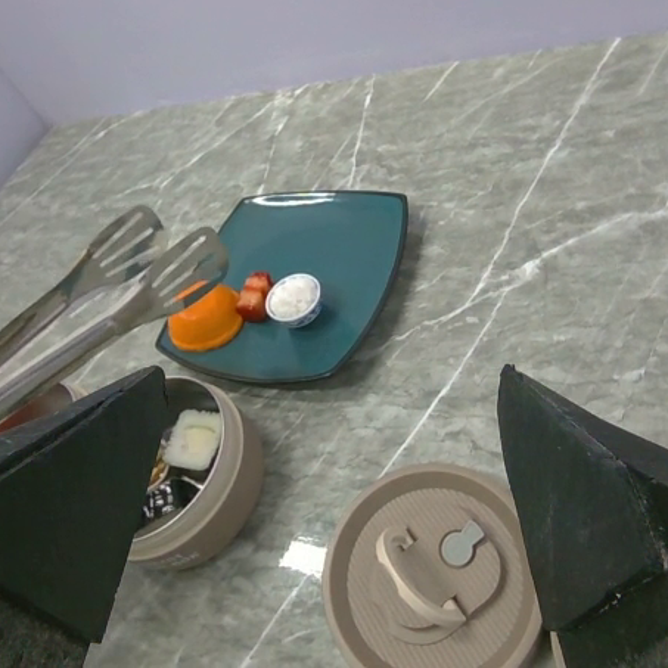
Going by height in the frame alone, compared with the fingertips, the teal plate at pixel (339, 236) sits higher.
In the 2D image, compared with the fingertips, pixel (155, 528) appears lower.
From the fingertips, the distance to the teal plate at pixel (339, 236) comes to 33.0 centimeters.
